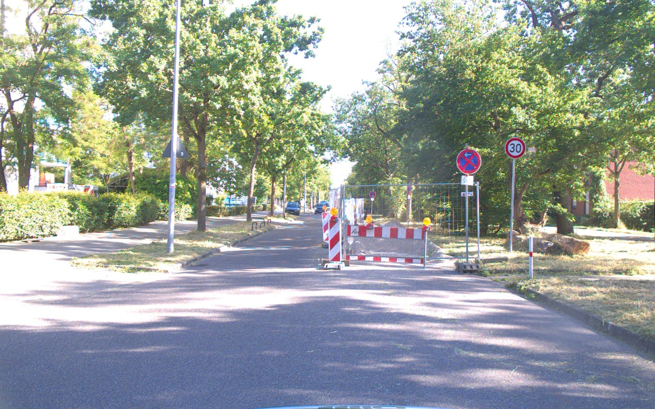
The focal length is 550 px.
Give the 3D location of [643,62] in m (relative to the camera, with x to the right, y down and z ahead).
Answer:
(8.27, -3.53, 14.69)

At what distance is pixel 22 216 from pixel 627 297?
17129 millimetres

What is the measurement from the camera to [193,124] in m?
25.8

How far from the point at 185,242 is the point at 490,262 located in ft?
37.8

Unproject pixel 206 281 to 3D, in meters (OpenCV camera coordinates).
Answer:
(-2.62, 1.59, 11.42)

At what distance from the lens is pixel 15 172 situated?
82.7 ft

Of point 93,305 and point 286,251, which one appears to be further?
point 286,251

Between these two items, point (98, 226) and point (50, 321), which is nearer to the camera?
point (50, 321)

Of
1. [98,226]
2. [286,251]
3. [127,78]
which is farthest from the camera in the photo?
[98,226]

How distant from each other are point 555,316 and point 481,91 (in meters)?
13.9

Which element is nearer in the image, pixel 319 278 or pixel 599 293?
pixel 599 293

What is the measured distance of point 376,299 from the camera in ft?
29.4

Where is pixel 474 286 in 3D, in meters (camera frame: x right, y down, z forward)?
(2.79, 1.60, 10.89)

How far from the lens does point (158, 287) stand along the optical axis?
1078 cm

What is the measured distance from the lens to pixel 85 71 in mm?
25562

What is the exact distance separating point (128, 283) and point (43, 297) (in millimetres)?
1990

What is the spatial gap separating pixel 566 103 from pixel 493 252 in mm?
8306

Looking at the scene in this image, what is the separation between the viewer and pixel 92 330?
6912 mm

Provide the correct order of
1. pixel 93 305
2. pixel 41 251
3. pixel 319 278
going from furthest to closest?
1. pixel 41 251
2. pixel 319 278
3. pixel 93 305

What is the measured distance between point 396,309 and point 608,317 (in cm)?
285

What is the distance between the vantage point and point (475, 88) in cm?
2219

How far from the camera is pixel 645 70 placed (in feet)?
49.7

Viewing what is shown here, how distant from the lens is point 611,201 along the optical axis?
38922mm
